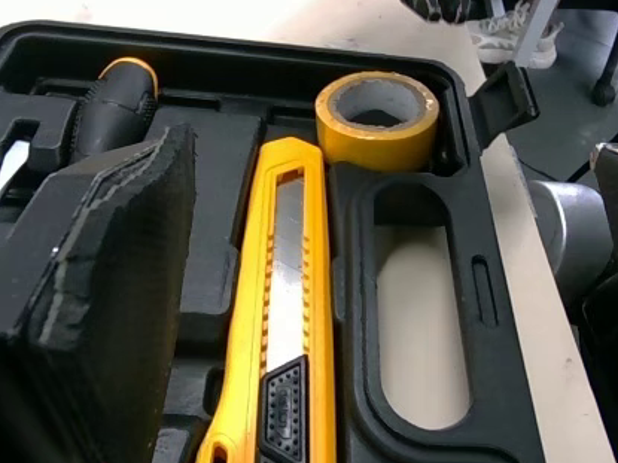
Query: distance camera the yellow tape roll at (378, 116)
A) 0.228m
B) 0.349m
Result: A
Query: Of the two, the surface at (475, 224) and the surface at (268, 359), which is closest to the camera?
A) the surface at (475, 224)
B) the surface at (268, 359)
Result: B
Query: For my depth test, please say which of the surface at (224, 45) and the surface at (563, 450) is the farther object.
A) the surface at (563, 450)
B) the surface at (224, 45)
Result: B
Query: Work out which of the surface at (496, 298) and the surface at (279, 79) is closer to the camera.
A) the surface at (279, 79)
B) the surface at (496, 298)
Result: B
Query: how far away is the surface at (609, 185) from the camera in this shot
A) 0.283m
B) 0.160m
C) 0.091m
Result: C
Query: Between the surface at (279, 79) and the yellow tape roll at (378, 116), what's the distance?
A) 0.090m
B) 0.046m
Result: B
